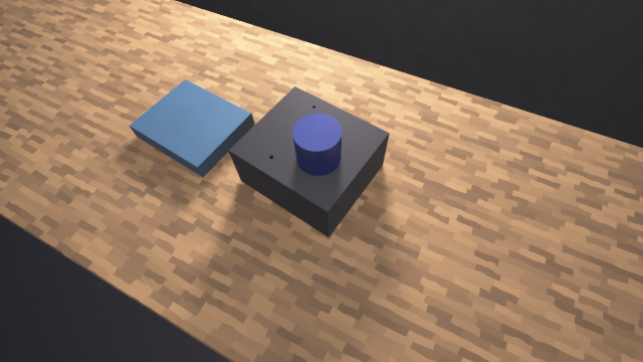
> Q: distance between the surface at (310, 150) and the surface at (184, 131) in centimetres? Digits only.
24
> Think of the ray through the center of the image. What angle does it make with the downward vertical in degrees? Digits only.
32
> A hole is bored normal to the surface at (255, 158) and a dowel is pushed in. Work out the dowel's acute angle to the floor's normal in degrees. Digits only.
0
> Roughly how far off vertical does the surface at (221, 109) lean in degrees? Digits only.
90
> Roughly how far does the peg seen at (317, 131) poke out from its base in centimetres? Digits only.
5
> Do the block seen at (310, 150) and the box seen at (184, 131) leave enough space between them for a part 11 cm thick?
Nope
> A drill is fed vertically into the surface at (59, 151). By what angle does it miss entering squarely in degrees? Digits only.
0
